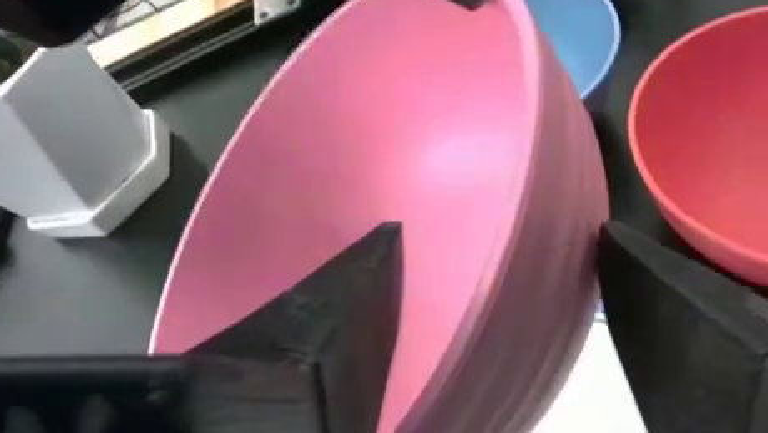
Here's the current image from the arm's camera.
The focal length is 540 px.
From the fingertips, how far forward (along the gripper axis) is the pink bowl at (389, 131) in cm? Roughly is fine. Leave out the unit.
=> 7
How far must I translate sideways so my jaws align with the pink bowl at (389, 131) in cm? Roughly is fine.
=> 3 left
hand lined up w/ the blue bowl at (575, 14) to within 4 cm? True or false?
=> false
